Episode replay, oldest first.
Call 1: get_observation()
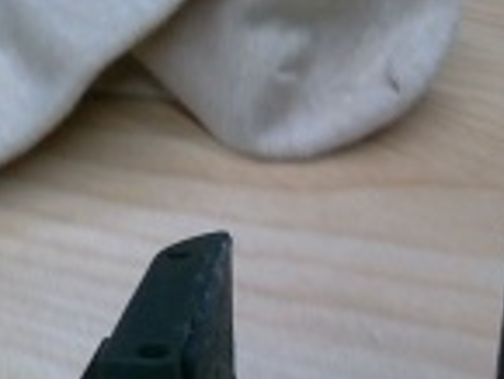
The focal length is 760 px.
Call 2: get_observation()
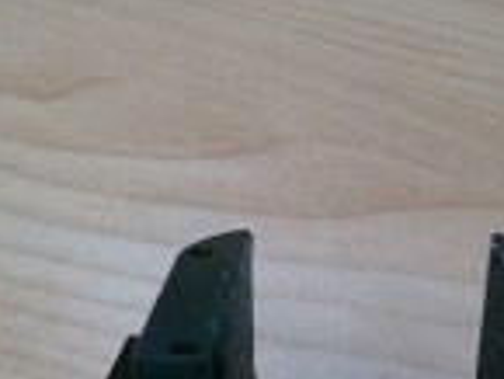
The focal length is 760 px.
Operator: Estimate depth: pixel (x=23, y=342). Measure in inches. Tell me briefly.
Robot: Estimated at 5.7 in.
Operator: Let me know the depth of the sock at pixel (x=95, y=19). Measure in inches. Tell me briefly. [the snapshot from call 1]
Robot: Its depth is about 6.6 in.
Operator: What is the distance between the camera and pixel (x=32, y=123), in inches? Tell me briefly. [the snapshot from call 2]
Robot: Maybe 7.3 in.
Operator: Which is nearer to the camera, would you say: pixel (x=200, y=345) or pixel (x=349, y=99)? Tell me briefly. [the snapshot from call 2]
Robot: Pixel (x=200, y=345) is closer to the camera.
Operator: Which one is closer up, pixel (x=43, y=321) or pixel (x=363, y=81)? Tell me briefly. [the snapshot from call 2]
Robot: The closer one is pixel (x=43, y=321).
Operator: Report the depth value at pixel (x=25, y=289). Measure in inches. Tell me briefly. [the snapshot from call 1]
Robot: About 6.3 in from the camera.
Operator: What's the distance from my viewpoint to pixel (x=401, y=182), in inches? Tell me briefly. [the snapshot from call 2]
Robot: About 6.5 in.
